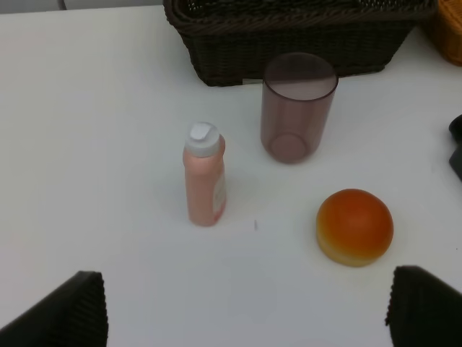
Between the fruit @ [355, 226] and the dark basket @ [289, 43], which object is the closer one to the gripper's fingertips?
the fruit
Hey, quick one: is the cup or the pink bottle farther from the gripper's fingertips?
the cup
